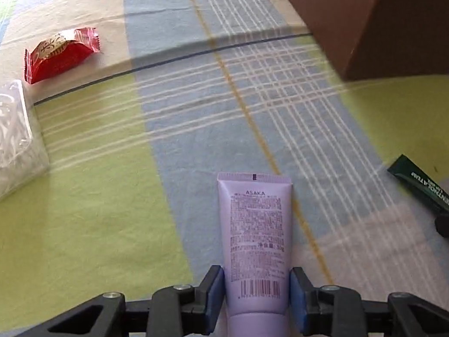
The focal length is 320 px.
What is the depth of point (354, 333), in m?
0.074
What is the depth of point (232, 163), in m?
0.206
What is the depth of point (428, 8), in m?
0.186
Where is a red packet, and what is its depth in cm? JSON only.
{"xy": [69, 48], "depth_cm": 20.8}
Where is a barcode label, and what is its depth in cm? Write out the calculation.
Location: (251, 287)
Edges: (241, 288), (279, 289)
Apparent size = √((279 − 241)² + (289 − 288)²) = 38 px
Physical size ≈ 1.7 cm
Depth = focal length × physical size ÷ apparent size = 320 × 1.7 ÷ 38 = 14.3 cm
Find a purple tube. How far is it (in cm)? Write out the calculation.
Location: (254, 202)
Edges: (223, 266), (290, 266)
Apparent size = 290 − 223 = 67 px
Physical size ≈ 3.2 cm
Depth = focal length × physical size ÷ apparent size = 320 × 3.2 ÷ 67 = 15.3 cm
